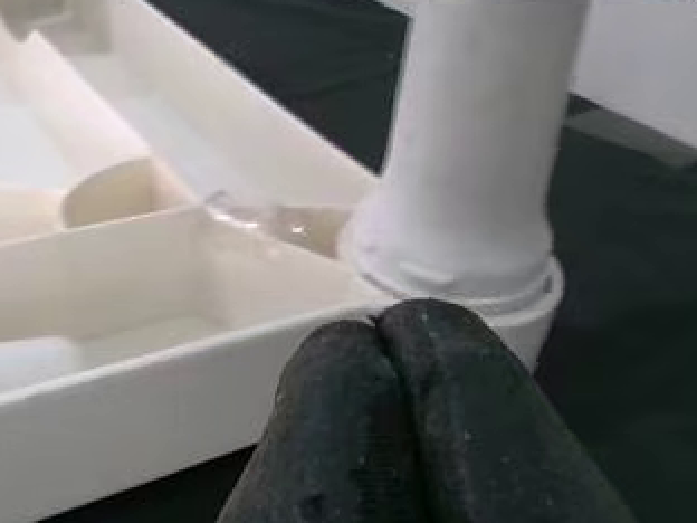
The 3D distance between the point at [161, 240] and the point at [628, 394] comes to 13 centimetres.
Measured from the camera, the farther of the point at [161, 240] and the point at [675, 135] is the point at [675, 135].
The distance from the camera to the point at [635, 318] is 29 centimetres.
The distance from the camera to the point at [492, 162] is 20 centimetres.
From the viewpoint of this photo, the point at [691, 166] is 39 centimetres away.
